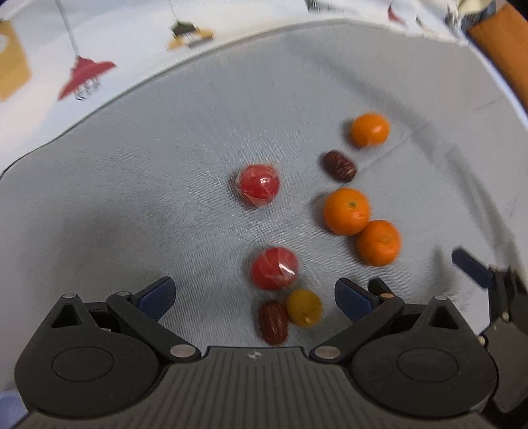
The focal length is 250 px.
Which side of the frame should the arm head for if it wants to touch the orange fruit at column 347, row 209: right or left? right
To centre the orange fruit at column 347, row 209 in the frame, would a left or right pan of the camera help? right
